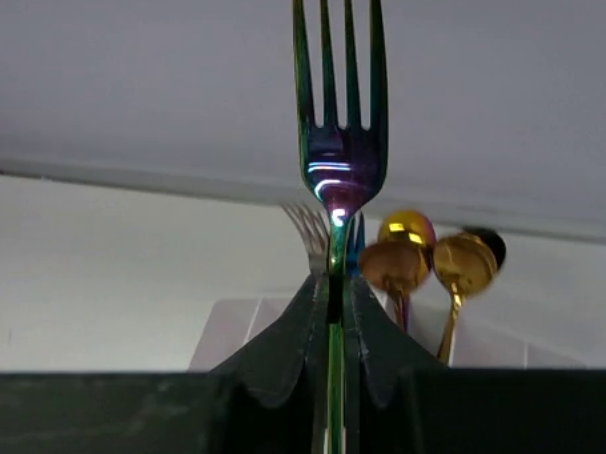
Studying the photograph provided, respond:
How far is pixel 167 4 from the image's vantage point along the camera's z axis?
41.6cm

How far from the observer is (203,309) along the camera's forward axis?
52.6cm

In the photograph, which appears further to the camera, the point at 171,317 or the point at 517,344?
the point at 171,317

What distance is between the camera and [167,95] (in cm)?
51.3

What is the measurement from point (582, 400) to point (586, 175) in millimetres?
494

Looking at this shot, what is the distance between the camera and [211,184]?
61.8cm

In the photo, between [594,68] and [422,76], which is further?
[422,76]

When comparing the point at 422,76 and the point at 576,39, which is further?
the point at 422,76

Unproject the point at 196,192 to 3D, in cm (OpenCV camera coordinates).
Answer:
(-12.3, -4.0, 61.6)

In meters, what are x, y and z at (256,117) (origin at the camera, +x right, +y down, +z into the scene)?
(-0.044, -0.106, 0.508)

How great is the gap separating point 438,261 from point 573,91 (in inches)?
7.44

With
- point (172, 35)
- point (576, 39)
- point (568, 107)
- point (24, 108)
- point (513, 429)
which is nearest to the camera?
point (513, 429)

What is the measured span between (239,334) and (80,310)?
8.39 inches

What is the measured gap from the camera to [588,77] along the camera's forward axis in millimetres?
373

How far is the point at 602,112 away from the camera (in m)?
0.40

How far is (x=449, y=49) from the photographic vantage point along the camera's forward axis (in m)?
0.38

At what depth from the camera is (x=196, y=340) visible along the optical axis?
20.02 inches

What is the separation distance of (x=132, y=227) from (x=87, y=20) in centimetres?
23.0

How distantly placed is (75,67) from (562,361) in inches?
19.64

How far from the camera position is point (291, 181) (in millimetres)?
585

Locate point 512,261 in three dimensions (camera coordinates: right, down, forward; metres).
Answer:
(0.202, 0.033, 0.495)

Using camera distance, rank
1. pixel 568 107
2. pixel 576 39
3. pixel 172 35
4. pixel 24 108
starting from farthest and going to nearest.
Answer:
pixel 24 108 → pixel 172 35 → pixel 568 107 → pixel 576 39

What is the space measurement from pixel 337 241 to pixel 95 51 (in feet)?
1.37
